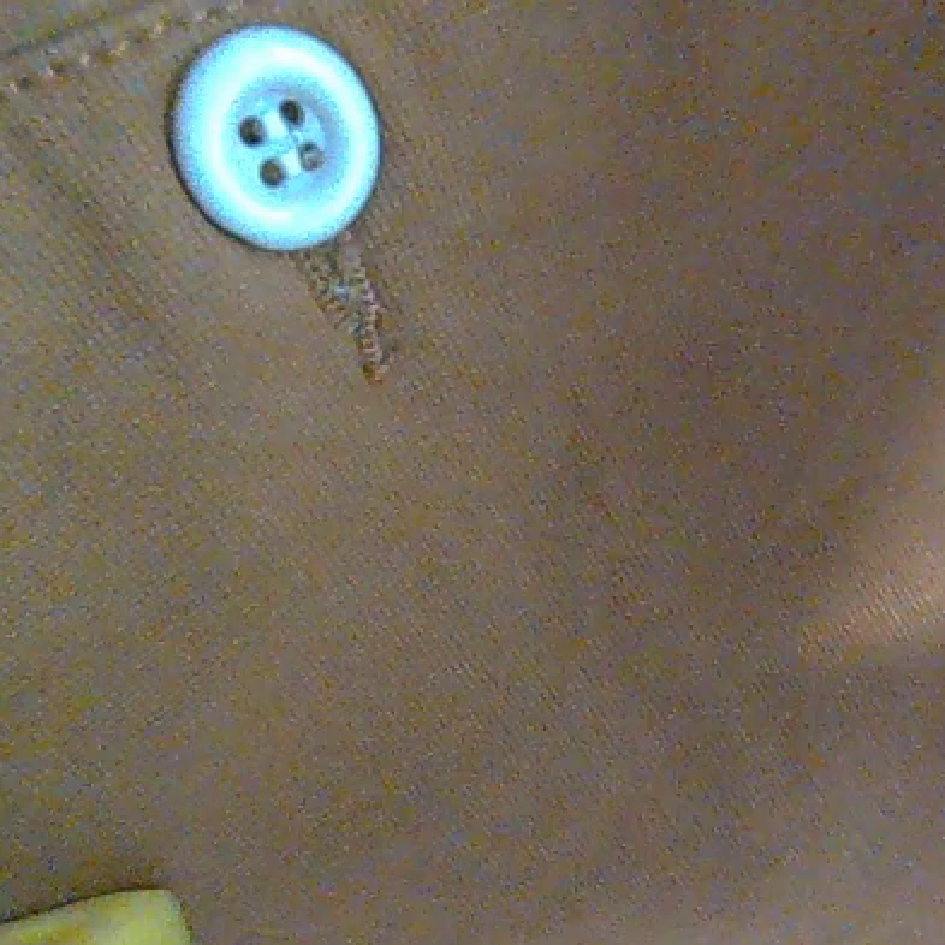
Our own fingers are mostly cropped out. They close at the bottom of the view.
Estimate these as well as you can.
What distance is the pale button seen at column 277, row 135 from the robot's fingertips?
Answer:
0.076 meters
Left of the end effector or right of it, where's the trousers seen at column 693, row 604?
Answer:
right
which way in the cam pic up or down so the jaws face the trousers seen at column 693, row 604
Answer:
up
